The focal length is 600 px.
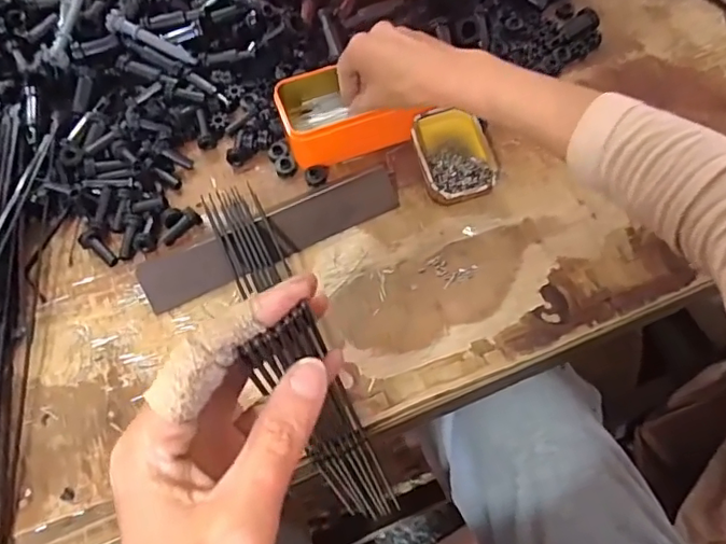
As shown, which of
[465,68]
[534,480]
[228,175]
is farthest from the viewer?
[228,175]

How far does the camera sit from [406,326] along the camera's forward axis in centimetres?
46.7

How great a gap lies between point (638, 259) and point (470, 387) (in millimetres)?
173

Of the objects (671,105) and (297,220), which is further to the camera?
(671,105)

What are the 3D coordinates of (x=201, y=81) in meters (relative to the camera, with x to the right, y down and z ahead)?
(-0.158, -0.189, 0.587)

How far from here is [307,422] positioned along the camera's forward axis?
0.748 feet

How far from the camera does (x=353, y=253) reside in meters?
0.502

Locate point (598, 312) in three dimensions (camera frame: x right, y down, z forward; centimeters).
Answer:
(18.3, 3.1, 46.0)

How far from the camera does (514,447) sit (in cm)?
47.8

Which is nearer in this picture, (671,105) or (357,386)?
(357,386)

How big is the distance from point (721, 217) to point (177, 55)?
0.499 m

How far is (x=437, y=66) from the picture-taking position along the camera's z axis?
1.413 ft

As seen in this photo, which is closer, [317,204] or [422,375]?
[422,375]

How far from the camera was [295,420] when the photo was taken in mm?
226

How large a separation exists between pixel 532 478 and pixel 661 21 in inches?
18.71

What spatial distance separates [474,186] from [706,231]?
19.8 cm

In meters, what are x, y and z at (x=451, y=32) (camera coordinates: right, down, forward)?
(0.086, -0.228, 0.553)

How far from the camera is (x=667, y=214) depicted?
1.189 ft

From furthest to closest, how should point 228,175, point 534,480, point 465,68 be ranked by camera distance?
point 228,175, point 534,480, point 465,68

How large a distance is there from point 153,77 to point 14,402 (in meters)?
0.315

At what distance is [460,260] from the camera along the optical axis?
49.3 centimetres

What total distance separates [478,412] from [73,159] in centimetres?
41.0

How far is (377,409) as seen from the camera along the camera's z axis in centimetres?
43.9
